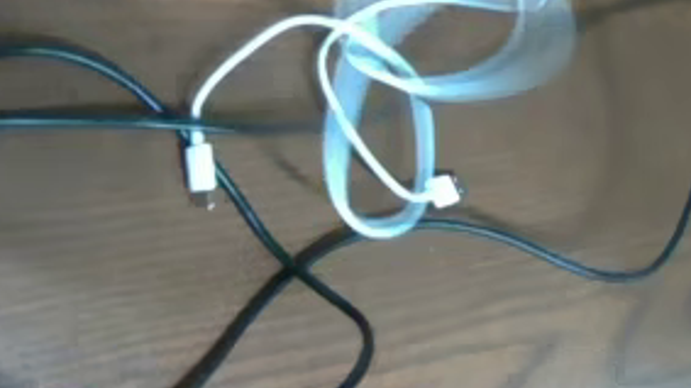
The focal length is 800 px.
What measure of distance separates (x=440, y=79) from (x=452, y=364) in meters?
0.142

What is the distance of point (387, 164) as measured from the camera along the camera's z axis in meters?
0.373

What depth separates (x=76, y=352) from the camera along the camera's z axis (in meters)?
0.284

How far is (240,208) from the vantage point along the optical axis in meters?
0.326

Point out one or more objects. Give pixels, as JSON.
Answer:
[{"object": "white cable", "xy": [352, 37]}]

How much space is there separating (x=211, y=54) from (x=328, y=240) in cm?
9.1

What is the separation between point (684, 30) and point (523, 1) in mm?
179

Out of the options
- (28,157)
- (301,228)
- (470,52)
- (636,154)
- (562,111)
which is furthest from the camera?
(636,154)

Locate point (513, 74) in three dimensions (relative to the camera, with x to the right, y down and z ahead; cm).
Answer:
(9.5, -6.7, 43.4)

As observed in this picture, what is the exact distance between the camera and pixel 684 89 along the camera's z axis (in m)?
0.539

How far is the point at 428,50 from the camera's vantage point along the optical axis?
400 millimetres

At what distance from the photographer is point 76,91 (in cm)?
30.0

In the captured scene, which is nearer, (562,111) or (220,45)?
(220,45)

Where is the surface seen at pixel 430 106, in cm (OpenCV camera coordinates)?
(4.4, -4.4, 39.5)

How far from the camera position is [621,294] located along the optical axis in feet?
1.484

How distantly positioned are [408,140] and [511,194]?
72mm

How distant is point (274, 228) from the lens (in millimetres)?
334

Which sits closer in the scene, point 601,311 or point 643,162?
point 601,311
